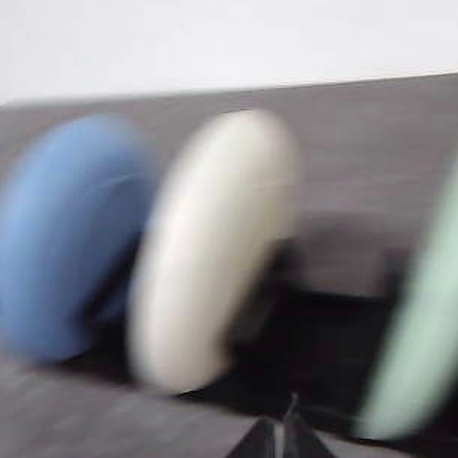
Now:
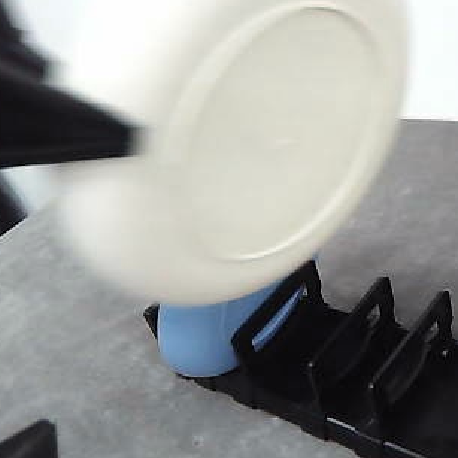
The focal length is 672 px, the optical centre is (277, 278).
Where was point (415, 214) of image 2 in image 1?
hidden
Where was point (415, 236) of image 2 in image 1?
hidden
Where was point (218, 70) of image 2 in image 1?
moved
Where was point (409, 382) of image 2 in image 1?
[263, 333]
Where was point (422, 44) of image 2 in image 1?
[240, 10]
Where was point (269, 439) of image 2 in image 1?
[132, 414]
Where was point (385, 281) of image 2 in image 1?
hidden
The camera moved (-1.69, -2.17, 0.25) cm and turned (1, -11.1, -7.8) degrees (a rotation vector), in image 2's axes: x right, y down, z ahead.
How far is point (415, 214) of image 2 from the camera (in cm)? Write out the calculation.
Match in image 1: hidden, so can't triangulate
Depth: about 71.2 cm
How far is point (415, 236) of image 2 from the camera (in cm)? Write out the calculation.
Match in image 1: hidden, so can't triangulate
Depth: about 68.2 cm
